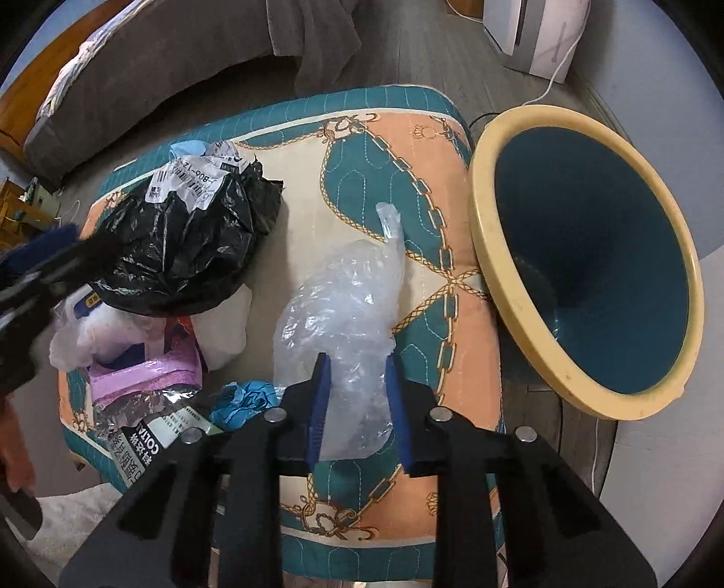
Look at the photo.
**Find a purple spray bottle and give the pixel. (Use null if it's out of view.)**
null

**How much distance separates the camera from the bin at (584, 253)? (Use null if it's out of view.)**
It's 27.0cm away.

**Can you see whether the surface at (192, 408) or the surface at (436, 413) is farther from the camera?**
The surface at (192, 408) sits farther back.

**How far into the scene is the surface at (337, 124), counting from the camera?**
Maybe 20.9cm.

**closest to cam between the surface at (225, 410) and the patterned cushion at (371, 149)? (Use null if it's out of view.)**
The surface at (225, 410).

